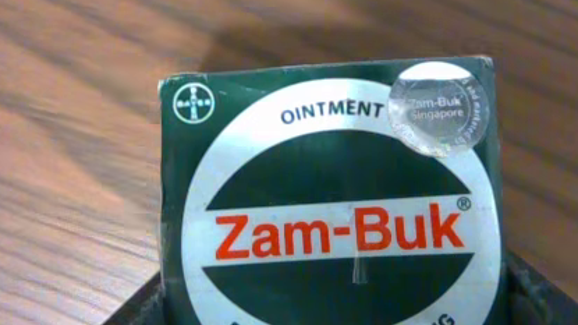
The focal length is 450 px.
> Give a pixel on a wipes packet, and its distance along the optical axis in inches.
I can't see the wipes packet here.
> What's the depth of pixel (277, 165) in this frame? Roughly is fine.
3 inches
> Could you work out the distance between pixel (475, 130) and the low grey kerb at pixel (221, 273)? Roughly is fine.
I can't answer that: there isn't a low grey kerb in the photo.
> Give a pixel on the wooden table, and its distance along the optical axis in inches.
(45, 45), 5 inches
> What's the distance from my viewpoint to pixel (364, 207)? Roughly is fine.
3 inches
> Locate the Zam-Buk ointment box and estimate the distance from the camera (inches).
(332, 207), 3 inches
